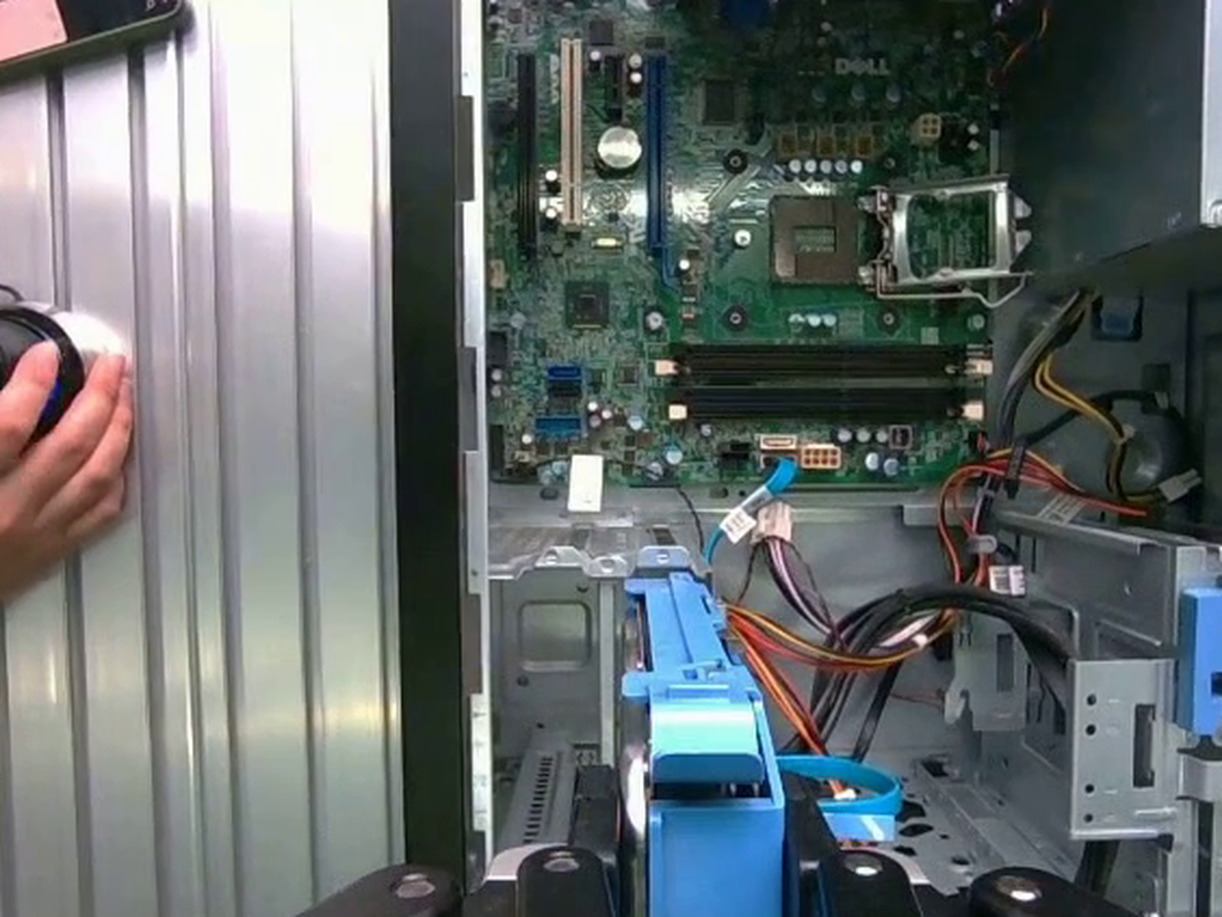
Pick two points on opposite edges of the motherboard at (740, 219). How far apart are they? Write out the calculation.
Actual span: about 22.7 cm
Edge pixels: (739, 479), (742, 2)
Span in the image = sqrt((742 - 739)^2 + (479 - 2)^2) = 477 px
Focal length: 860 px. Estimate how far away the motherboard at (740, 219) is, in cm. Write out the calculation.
Depth = focal length * actual span / span in the image = 860 * 22.7 / 477 = 40.9 cm
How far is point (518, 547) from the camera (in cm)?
31.9
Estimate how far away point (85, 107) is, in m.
0.42
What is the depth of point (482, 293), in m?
0.26
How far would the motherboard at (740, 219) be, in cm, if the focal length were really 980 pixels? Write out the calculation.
Depth = focal length * actual span / span in the image = 980 * 22.7 / 477 = 46.6 cm
